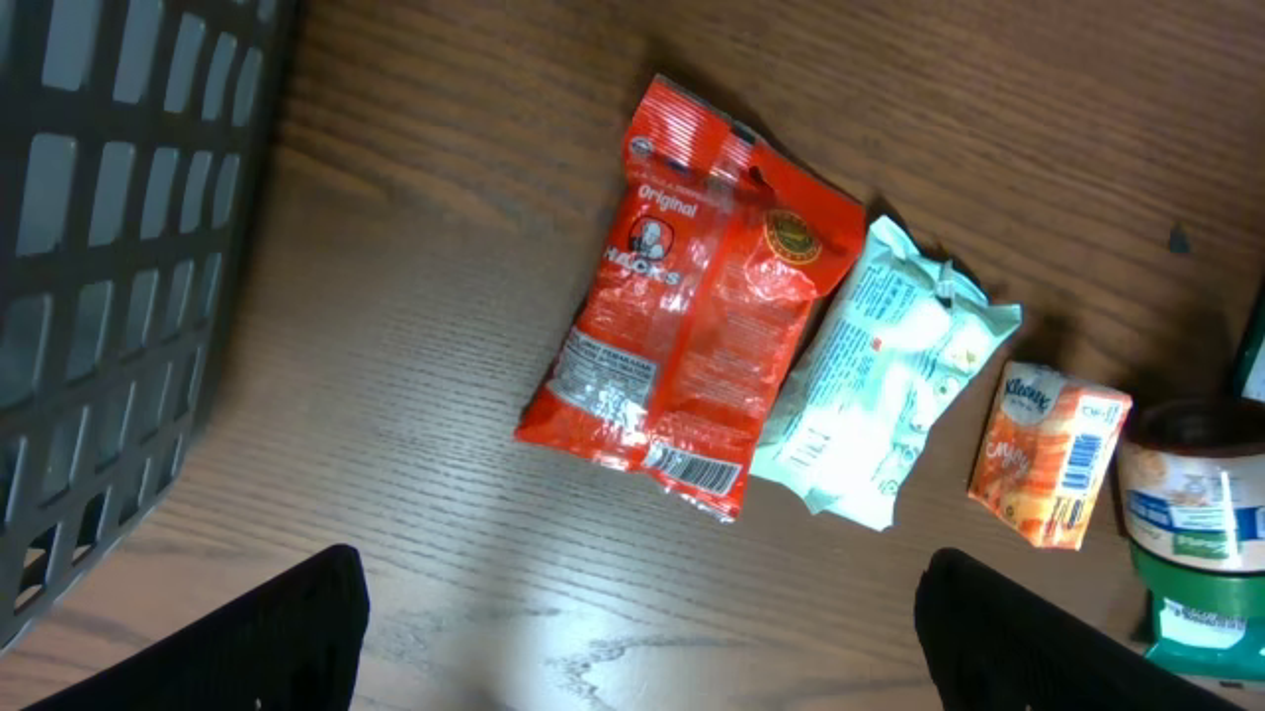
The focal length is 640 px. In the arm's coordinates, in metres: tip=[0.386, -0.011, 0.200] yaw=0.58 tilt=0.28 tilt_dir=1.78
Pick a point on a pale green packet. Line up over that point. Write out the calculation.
Pale green packet: pixel (912, 336)
Where the gripper would land: (590, 354)
Offset right in the picture ≈ 0.142 m
Offset up in the picture ≈ 0.006 m
Picture right, in the arm's axes = (cos(yaw), sin(yaw)) = (cos(0.58), sin(0.58)) = (0.836, 0.548)
Picture up, in the arm's axes = (-sin(yaw), cos(yaw)) = (-0.548, 0.836)
Move = offset right × picture right + offset up × picture up = 0.142 × (0.836, 0.548) + 0.006 × (-0.548, 0.836) = (0.115, 0.083) m
New position = tip + move = (0.386, -0.011) + (0.115, 0.083) = (0.501, 0.072) m
Distance to move = √(0.115² + 0.083²) = 0.142 m
Lined up before the move (within 0.02 m)? 0.142 ≥ 0.02, so no
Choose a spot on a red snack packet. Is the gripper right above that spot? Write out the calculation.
Red snack packet: pixel (736, 239)
Where the gripper would land: (590, 354)
Offset right in the picture ≈ 0.059 m
Offset up in the picture ≈ 0.048 m
Picture right, in the arm's axes = (cos(yaw), sin(yaw)) = (cos(0.58), sin(0.58)) = (0.836, 0.548)
Picture up, in the arm's axes = (-sin(yaw), cos(yaw)) = (-0.548, 0.836)
Move = offset right × picture right + offset up × picture up = 0.059 × (0.836, 0.548) + 0.048 × (-0.548, 0.836) = (0.023, 0.072) m
New position = tip + move = (0.386, -0.011) + (0.023, 0.072) = (0.409, 0.061) m
Distance to move = √(0.023² + 0.072²) = 0.076 m
Lined up (within 0.02 m)? 0.076 ≥ 0.02, so no
